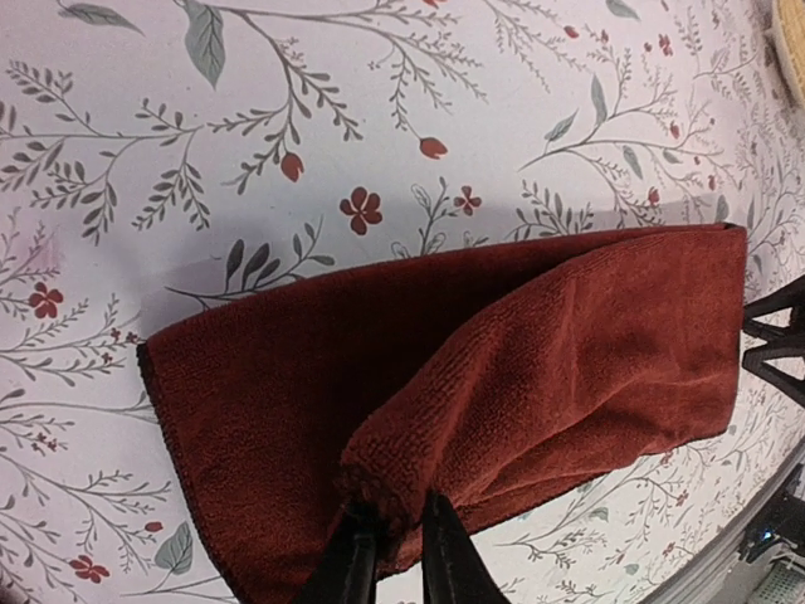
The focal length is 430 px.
To line the red towel at (x=496, y=376) up with the gripper, the robot's other arm would have to move it in this image to the left.
The vertical direction in the picture that takes the flowered table cover at (x=216, y=151) to the red towel at (x=496, y=376) is down.
Direction to move the gripper sideways, toward the flowered table cover at (x=216, y=151): left.
